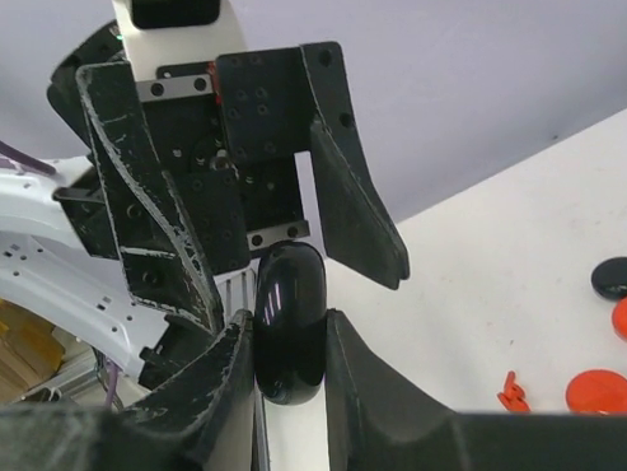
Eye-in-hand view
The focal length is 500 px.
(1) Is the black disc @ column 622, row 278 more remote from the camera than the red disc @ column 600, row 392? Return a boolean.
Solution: true
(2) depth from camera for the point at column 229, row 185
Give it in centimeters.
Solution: about 23.1 cm
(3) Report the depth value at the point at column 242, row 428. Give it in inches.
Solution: about 3.8 in
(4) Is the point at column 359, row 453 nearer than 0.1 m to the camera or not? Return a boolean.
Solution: true
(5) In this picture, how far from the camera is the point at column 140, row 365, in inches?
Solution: about 18.7 in
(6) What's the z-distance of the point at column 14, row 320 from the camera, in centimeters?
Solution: about 82.8 cm
